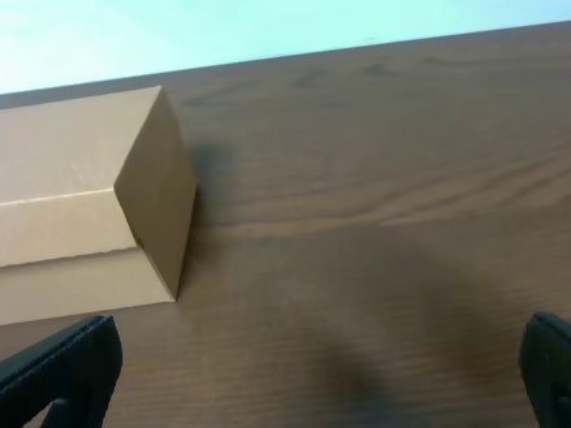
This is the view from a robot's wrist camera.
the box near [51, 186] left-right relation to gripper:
left
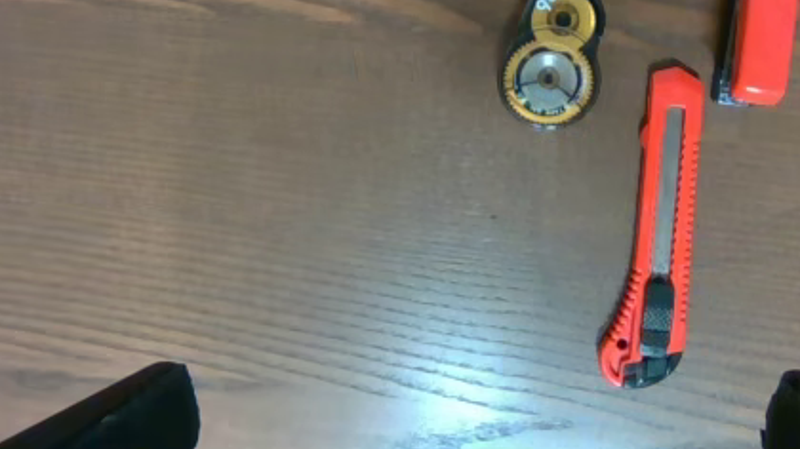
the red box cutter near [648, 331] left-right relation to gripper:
right
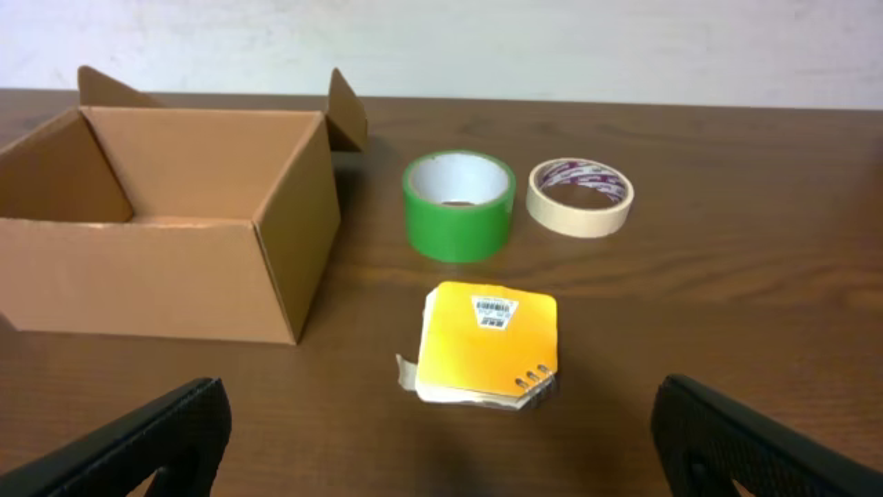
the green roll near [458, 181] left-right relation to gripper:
right
